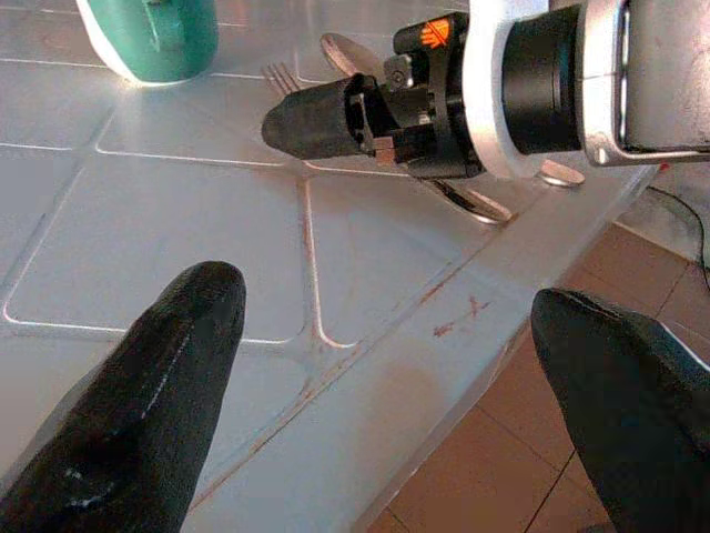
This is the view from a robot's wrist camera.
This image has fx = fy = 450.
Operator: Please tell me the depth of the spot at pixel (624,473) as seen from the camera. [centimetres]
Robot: 6.9 centimetres
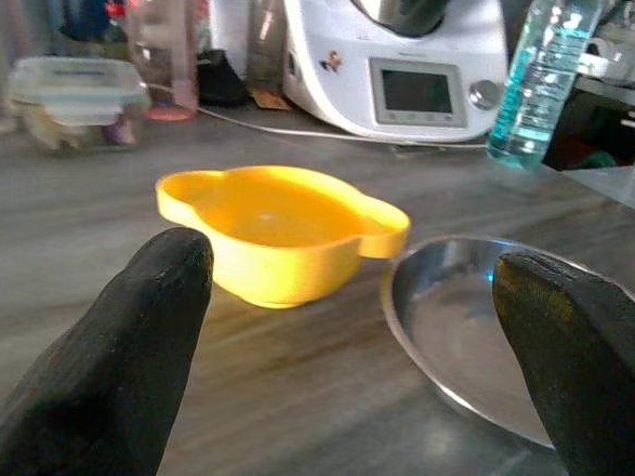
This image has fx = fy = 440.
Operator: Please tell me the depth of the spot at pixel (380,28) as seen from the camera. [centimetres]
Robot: 53.6 centimetres
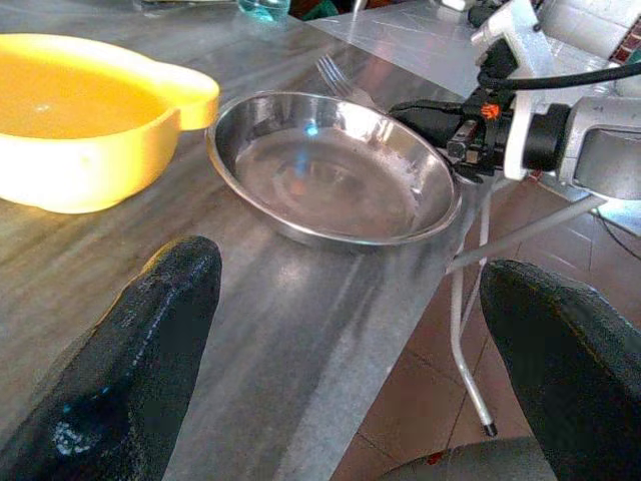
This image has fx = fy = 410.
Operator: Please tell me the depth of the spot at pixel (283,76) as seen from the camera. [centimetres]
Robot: 41.0 centimetres
